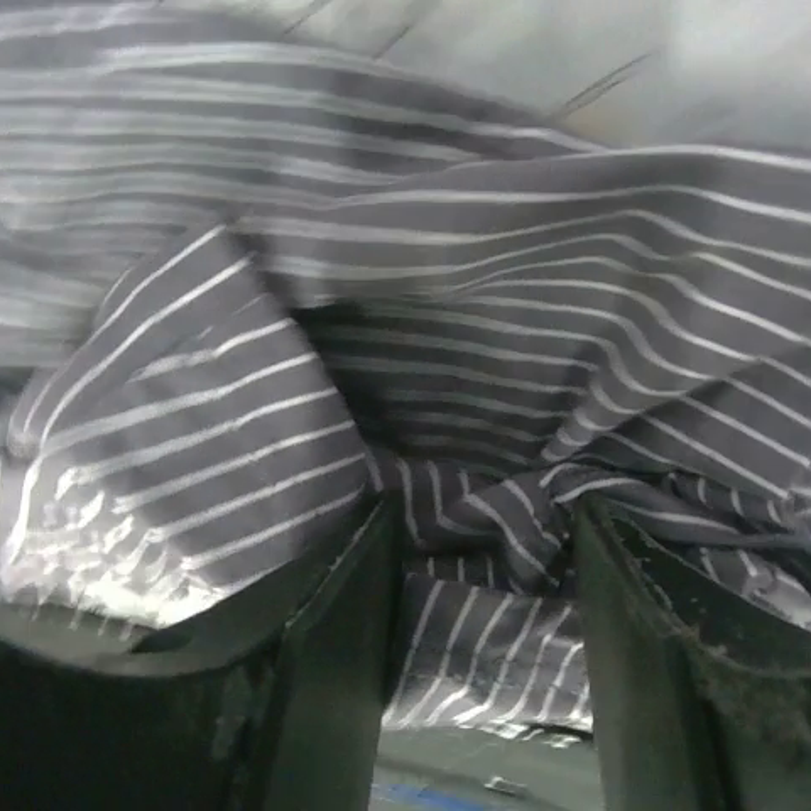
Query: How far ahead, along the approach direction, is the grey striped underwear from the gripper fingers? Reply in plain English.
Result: Roughly 21 mm ahead of the tips.
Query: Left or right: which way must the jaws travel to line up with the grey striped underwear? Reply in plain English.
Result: Left, that's it.
